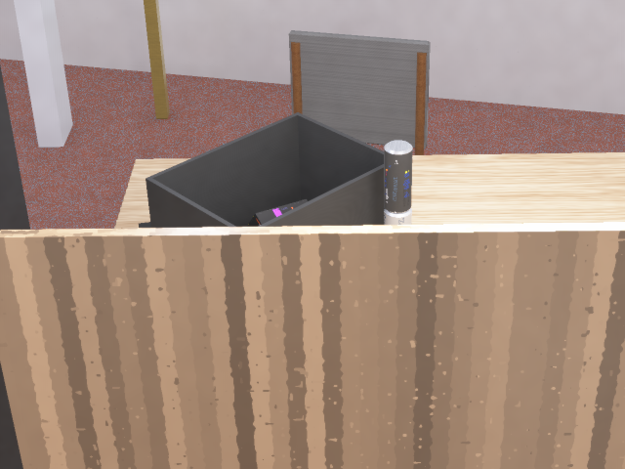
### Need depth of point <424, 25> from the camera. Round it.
4.8 m

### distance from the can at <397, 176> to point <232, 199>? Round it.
0.4 m

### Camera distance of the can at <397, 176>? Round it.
2.2 m

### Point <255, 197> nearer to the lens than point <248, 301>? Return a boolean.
False

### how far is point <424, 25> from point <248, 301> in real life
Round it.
3.4 m

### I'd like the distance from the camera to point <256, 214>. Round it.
2.2 m

